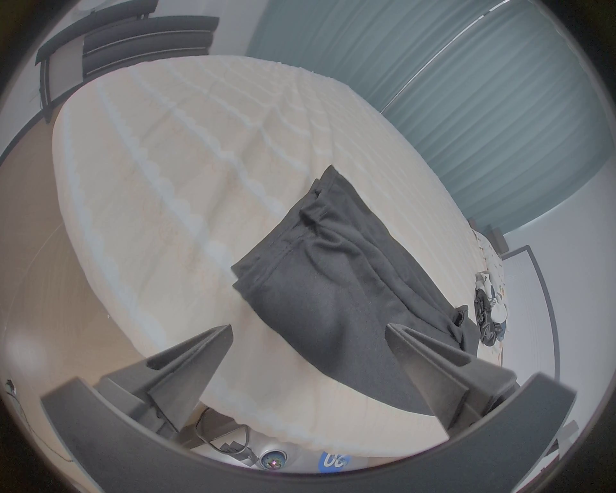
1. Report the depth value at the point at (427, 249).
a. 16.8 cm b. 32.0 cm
b
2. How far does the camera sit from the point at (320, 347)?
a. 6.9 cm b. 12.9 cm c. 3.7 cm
b
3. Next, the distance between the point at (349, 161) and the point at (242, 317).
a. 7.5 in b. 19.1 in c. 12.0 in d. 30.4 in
c
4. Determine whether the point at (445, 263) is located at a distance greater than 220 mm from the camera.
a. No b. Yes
b
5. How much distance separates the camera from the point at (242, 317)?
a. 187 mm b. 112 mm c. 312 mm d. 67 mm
b
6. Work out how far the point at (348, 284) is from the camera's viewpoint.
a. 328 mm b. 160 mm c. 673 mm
b
